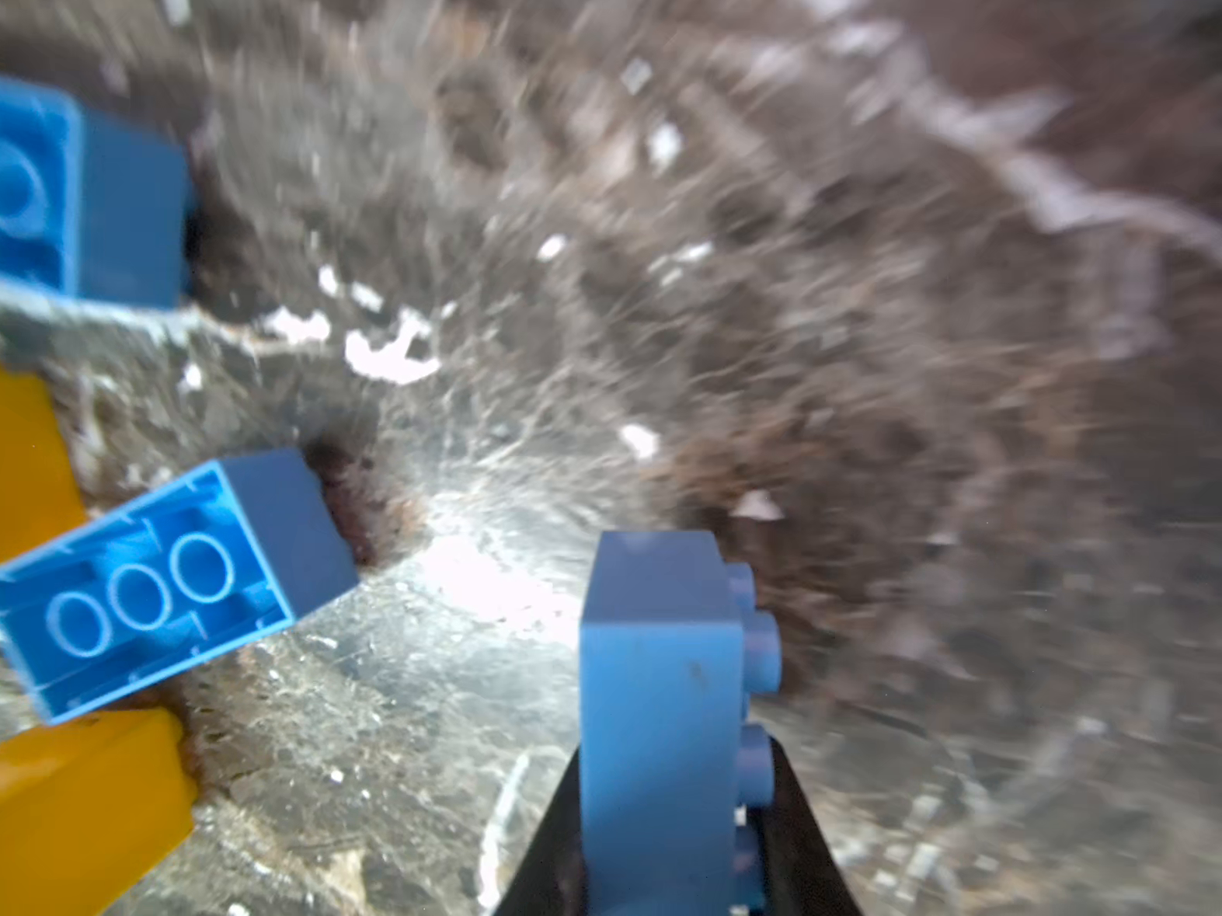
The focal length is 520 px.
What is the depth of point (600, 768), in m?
0.06
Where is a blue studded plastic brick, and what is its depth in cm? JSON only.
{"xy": [218, 558], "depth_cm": 10.8}
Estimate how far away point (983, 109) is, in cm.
9.6
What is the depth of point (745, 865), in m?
0.07
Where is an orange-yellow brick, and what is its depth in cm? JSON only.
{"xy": [57, 816], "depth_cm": 11.0}
